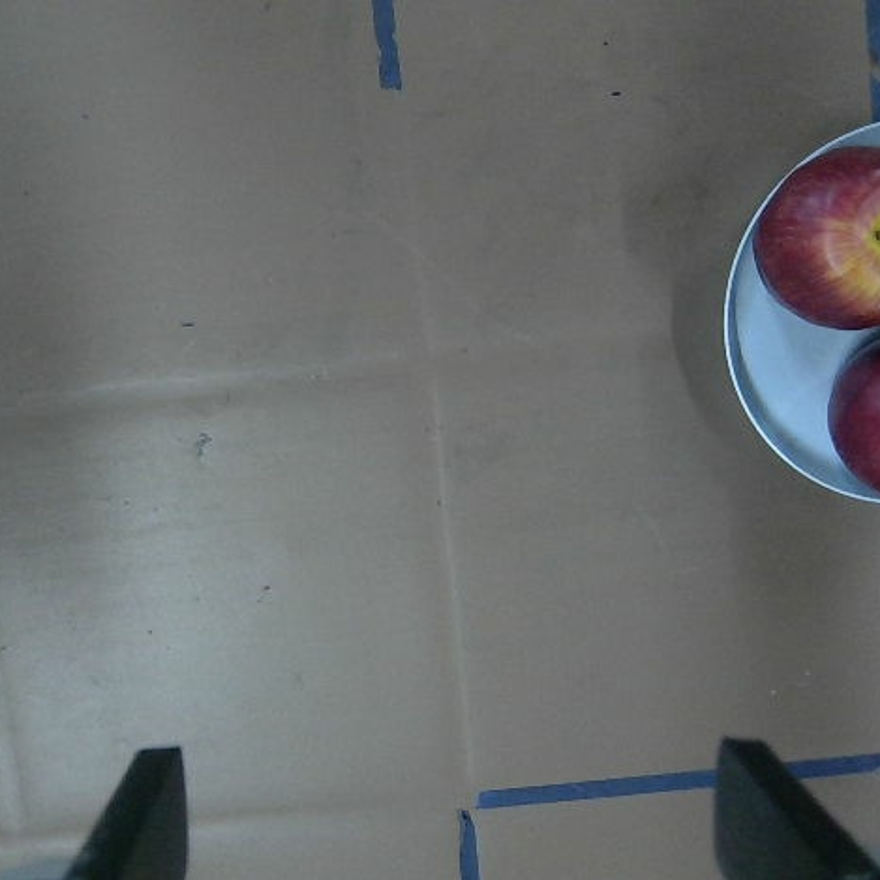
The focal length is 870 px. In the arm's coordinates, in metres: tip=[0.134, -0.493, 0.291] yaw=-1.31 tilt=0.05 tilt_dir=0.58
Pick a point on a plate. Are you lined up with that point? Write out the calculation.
Plate: pixel (783, 357)
Where the gripper would land: (418, 532)
Error right in the picture ≈ 0.183 m
Error up in the picture ≈ 0.085 m
Picture right, in the arm's axes = (cos(yaw), sin(yaw)) = (cos(-1.31), sin(-1.31)) = (0.258, -0.966)
Picture up, in the arm's axes = (-sin(yaw), cos(yaw)) = (0.966, 0.258)
Move = error right × picture right + error up × picture up = 0.183 × (0.258, -0.966) + 0.085 × (0.966, 0.258) = (0.129, -0.155) m
Goal = tip + move = (0.134, -0.493) + (0.129, -0.155) = (0.263, -0.648) m
Length of the move = √(0.129² + (-0.155)²) = 0.202 m
Lined up (within 0.02 m)? 0.202 ≥ 0.02, so no
